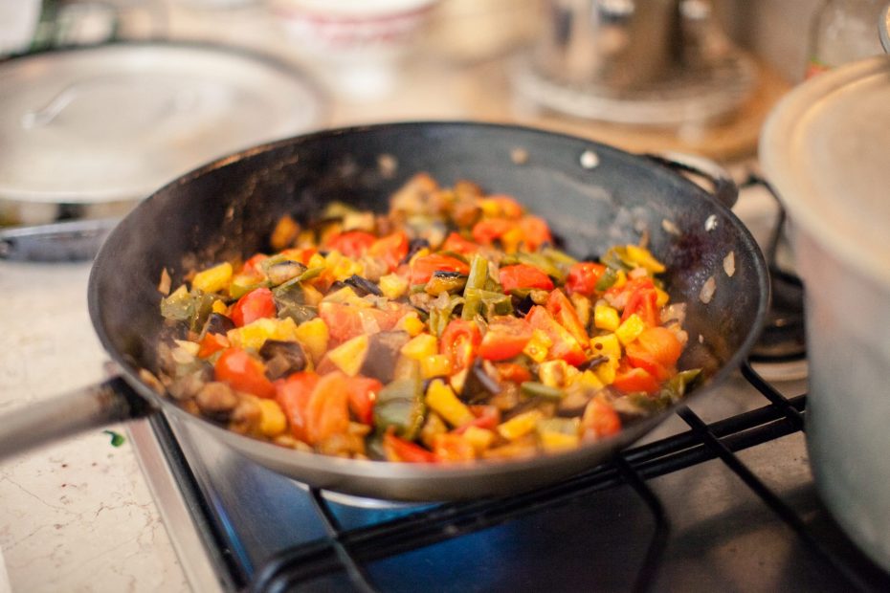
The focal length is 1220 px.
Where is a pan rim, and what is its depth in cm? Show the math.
Position in the image: (437, 470)
Edges: (102, 340), (758, 331)
Size in pixels = sqrt((758 - 102)^2 + (340 - 331)^2) = 656 px
Physical size ≈ 28.0 cm
Distance from the camera = focal length * physical size / size in pixels = 1220 * 28.0 / 656 = 52.1 cm
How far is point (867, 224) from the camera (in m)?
0.504
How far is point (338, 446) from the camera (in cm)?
57.3
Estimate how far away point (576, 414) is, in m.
0.596
